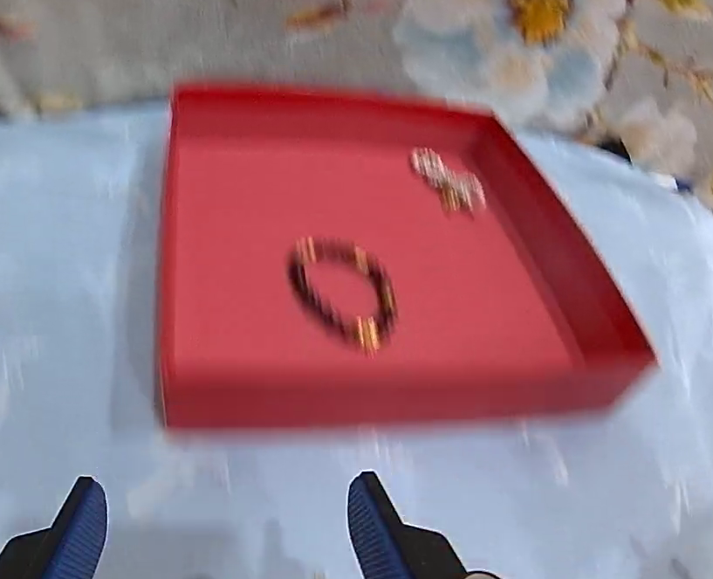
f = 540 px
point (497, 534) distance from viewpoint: 20.7 centimetres
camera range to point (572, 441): 25.8 centimetres
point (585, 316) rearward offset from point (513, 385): 8.2 centimetres
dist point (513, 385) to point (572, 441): 6.7 centimetres
